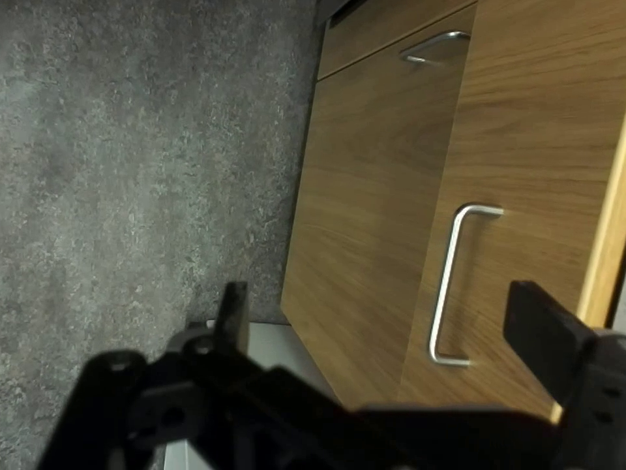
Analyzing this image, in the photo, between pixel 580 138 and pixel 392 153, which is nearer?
pixel 580 138

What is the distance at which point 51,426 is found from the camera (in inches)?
39.45

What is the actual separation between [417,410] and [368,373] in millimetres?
470

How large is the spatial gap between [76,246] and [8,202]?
0.154 m

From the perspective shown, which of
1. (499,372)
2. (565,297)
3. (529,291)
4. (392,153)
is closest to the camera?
(529,291)

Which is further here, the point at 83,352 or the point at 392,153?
the point at 83,352

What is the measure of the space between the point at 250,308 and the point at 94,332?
34.1 cm

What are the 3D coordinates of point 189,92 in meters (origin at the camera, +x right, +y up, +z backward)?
(-0.255, 0.294, -0.971)

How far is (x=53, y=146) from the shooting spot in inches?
36.44

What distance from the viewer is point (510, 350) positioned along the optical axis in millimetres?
290

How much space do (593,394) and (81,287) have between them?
1.046 meters

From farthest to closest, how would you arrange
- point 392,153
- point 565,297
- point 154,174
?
point 154,174
point 392,153
point 565,297

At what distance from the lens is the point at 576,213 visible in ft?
0.840

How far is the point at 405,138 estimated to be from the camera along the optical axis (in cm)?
52.4

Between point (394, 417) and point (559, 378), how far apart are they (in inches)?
2.56

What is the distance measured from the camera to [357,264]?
616mm

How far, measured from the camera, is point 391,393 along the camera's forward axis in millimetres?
490

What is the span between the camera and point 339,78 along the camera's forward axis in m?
0.782

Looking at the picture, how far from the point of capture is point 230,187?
3.384 ft

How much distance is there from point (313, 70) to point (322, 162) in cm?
30.1

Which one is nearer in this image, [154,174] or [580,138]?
[580,138]

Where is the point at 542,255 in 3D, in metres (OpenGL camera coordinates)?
(0.127, -0.011, -0.274)

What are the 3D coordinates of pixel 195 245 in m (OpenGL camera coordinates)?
(-0.259, -0.024, -1.035)
